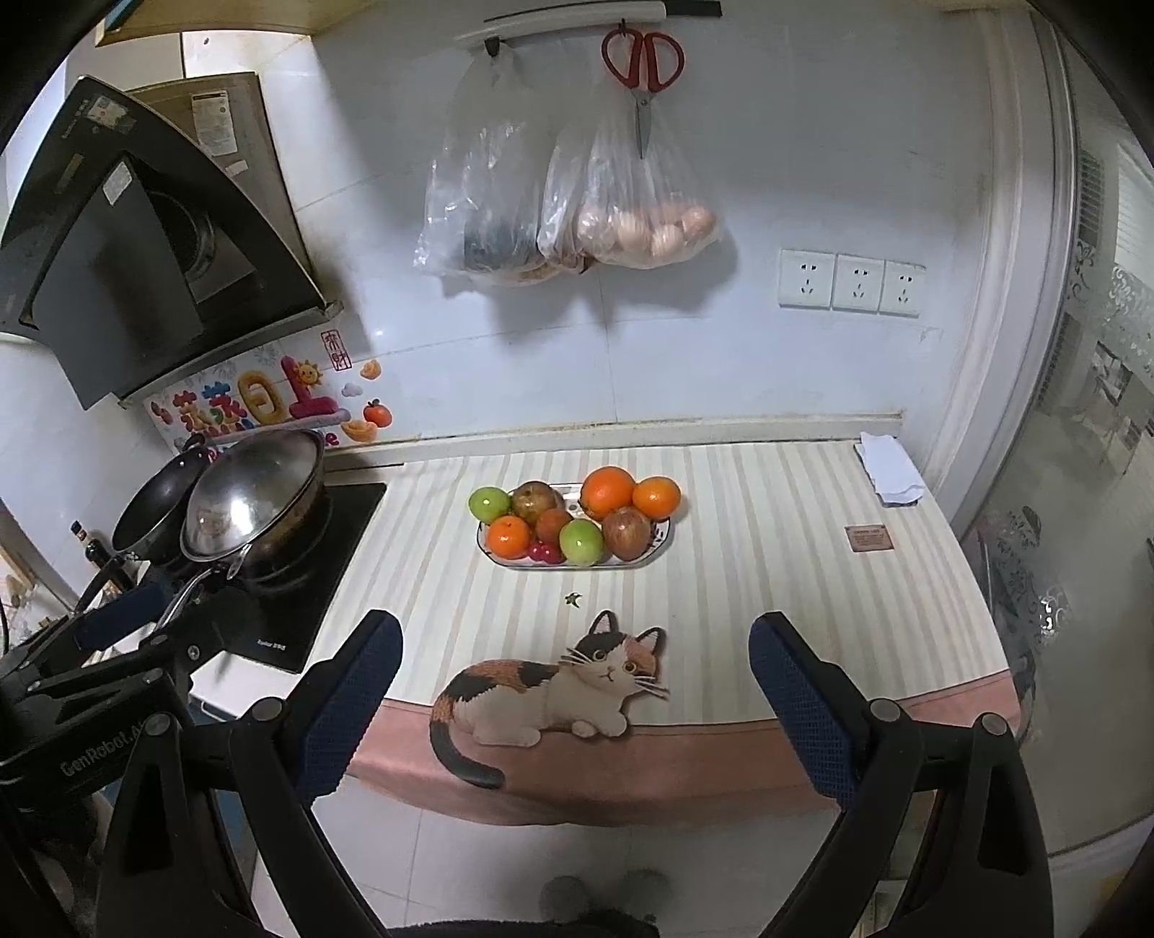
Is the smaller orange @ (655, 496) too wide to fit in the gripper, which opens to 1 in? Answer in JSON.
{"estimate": true}
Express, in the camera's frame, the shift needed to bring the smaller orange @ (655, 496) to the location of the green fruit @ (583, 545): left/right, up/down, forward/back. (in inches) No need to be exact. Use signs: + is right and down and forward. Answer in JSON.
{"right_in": -4, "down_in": 2, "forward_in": -1}
